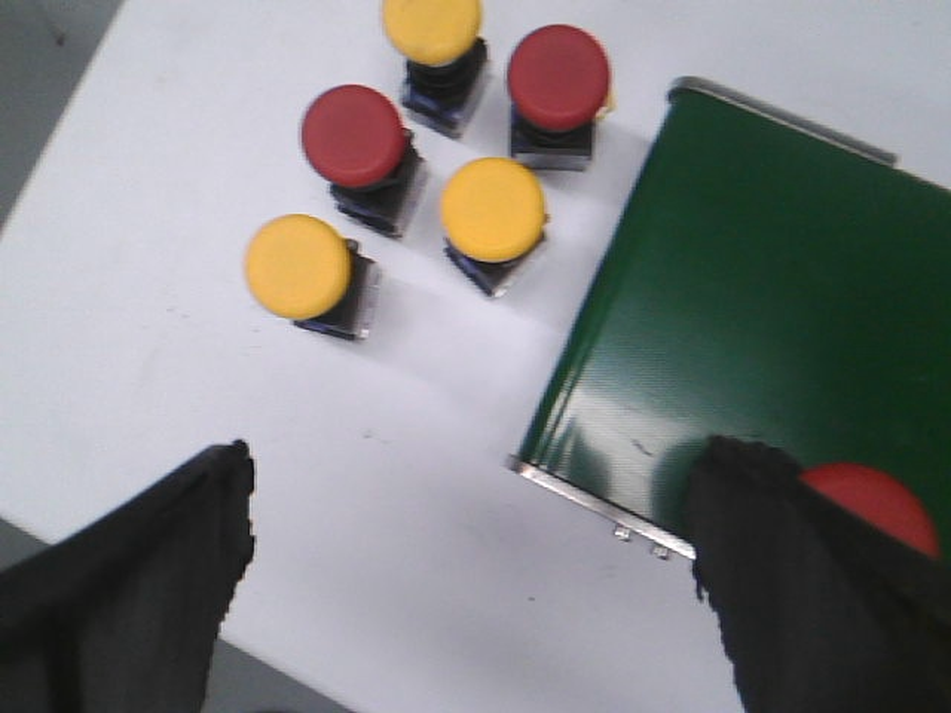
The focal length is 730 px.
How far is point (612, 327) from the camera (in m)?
0.258
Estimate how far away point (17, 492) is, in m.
0.333
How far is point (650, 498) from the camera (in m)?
0.248
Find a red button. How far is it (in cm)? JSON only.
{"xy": [351, 132], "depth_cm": 26.7}
